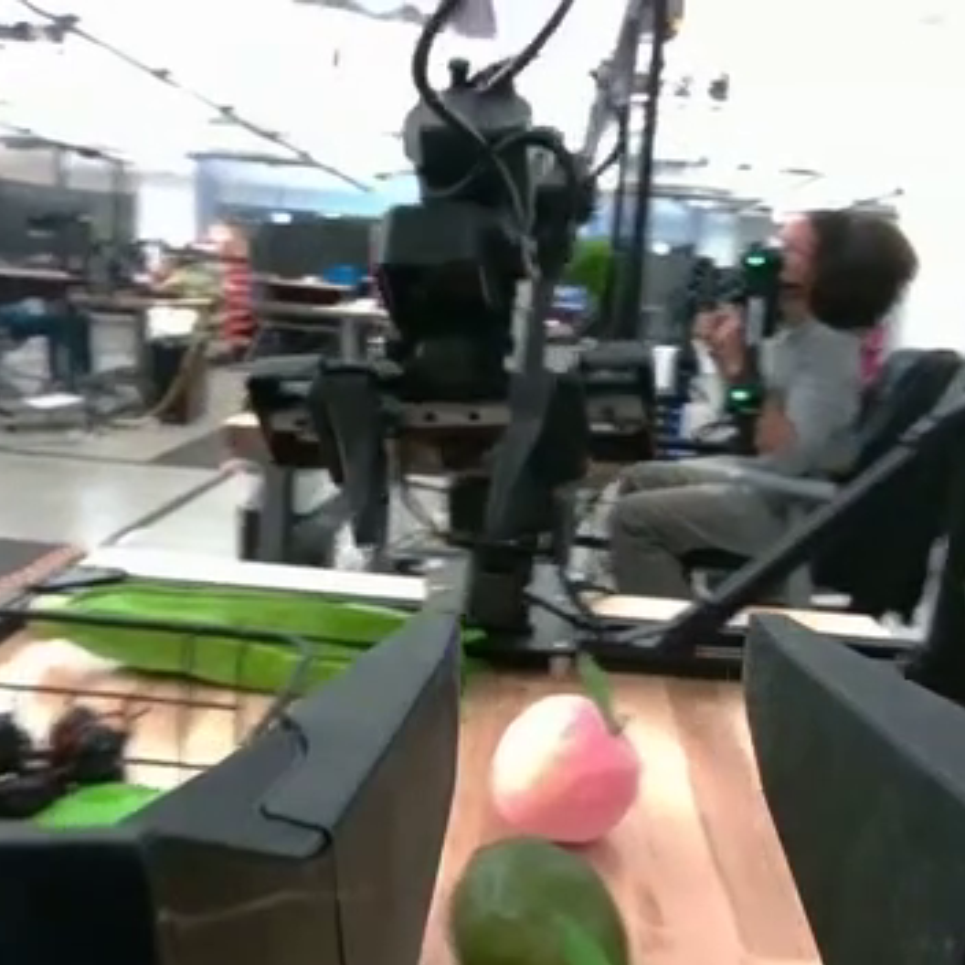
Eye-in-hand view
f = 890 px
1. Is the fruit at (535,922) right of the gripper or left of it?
left
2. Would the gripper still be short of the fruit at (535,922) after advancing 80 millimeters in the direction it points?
yes
